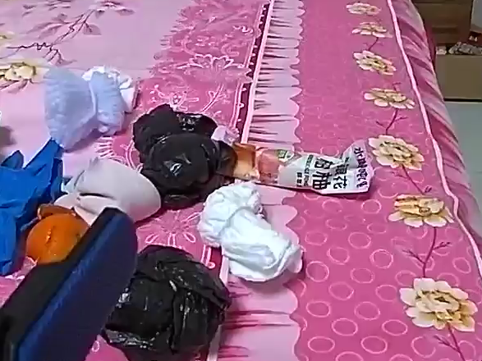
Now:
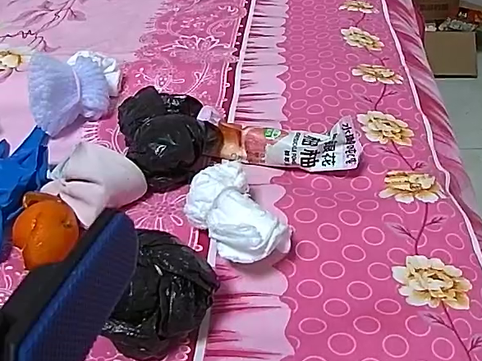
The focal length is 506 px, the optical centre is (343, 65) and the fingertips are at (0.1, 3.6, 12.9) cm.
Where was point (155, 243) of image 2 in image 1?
[169, 260]
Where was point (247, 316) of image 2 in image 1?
[258, 333]
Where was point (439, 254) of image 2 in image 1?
[446, 278]
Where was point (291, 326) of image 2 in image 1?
[301, 344]
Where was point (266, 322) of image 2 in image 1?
[276, 339]
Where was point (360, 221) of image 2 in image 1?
[370, 243]
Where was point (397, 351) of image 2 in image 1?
out of view
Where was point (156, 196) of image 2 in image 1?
[169, 213]
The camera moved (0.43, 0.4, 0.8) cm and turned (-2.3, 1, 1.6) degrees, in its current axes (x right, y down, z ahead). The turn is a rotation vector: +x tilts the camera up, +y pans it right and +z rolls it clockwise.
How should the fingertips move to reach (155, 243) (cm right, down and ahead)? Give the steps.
Same point in image 1: (169, 260)
Lens distortion: too large to triangulate
Depth by eye ≈ 24.5 cm
Right of the camera ≈ -10.1 cm
Down from the camera ≈ 9.5 cm
Offset = (right, down, depth) - fingertips = (-10.1, 9.5, 24.5) - (0.1, 3.6, 12.9) = (-10.2, 5.9, 11.6) cm
Is that point where the fingertips would close? no
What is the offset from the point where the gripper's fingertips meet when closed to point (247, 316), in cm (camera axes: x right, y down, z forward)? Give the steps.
Same point in image 1: (258, 333)
Lens distortion: too large to triangulate
Depth by eye ≈ 25.6 cm
Right of the camera ≈ -5.4 cm
Down from the camera ≈ 14.1 cm
Offset = (right, down, depth) - fingertips = (-5.4, 14.1, 25.6) - (0.1, 3.6, 12.9) = (-5.5, 10.5, 12.7) cm
Is that point where the fingertips would close? no
